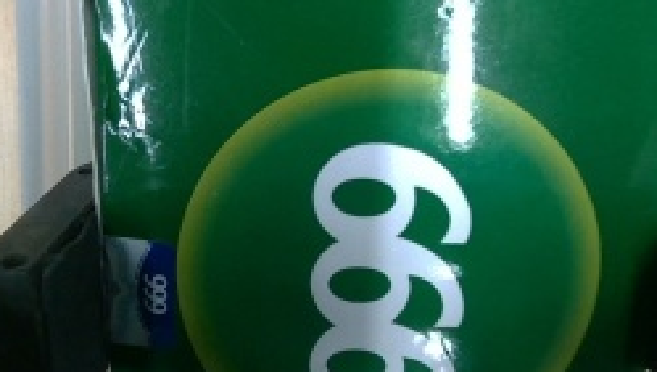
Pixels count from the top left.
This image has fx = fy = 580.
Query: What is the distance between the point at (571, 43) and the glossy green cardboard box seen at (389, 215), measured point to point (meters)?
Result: Looks like 0.030m.
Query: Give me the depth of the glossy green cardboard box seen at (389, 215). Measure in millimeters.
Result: Depth: 72mm.
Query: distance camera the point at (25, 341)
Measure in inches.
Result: Roughly 2.5in from the viewpoint.
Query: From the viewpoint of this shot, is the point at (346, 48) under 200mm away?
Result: Yes
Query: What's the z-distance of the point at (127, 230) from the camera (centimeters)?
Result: Approximately 7.4cm.
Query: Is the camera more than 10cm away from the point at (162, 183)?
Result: No
